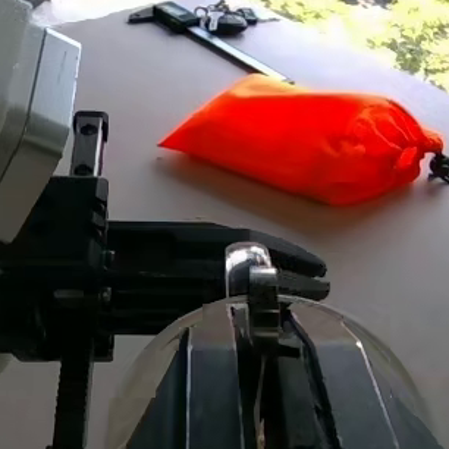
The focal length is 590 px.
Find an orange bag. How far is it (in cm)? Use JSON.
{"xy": [327, 147], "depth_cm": 42.6}
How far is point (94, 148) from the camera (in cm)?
20.1
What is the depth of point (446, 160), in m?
0.471
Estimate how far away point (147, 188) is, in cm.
44.8
